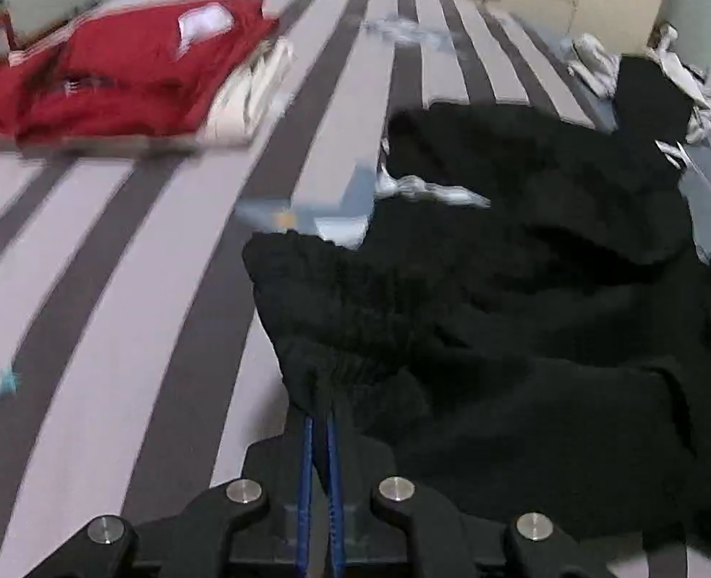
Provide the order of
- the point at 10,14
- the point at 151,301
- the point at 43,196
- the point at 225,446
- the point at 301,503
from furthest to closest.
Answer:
the point at 10,14
the point at 43,196
the point at 151,301
the point at 225,446
the point at 301,503

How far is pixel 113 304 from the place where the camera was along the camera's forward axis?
0.828 feet

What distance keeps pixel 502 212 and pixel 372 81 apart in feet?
1.010

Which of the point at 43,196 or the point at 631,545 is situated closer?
the point at 631,545

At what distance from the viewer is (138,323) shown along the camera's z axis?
0.248m

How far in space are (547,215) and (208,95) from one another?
0.298 m

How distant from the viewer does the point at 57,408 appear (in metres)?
0.202

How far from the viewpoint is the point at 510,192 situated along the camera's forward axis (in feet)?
1.077

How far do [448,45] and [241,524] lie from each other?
0.782 metres

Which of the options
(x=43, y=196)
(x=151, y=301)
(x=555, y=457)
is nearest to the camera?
(x=555, y=457)

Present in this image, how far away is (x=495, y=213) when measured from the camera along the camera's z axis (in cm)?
29.7

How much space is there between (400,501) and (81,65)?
0.492 m

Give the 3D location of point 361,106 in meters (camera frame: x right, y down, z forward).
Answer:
(0.009, -0.201, 0.466)

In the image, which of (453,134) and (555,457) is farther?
(453,134)

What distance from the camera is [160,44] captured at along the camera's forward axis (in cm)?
37.9

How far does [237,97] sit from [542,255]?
29.1 centimetres

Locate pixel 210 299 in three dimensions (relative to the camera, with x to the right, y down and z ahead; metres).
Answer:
(-0.090, 0.006, 0.268)

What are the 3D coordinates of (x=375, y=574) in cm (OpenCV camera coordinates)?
(0.4, 4.6, 6.2)

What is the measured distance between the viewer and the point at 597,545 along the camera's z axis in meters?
0.187

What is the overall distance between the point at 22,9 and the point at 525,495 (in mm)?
2573

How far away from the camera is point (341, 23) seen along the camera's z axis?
670 millimetres

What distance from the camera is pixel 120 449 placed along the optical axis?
19.7 centimetres

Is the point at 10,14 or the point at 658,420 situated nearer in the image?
the point at 658,420
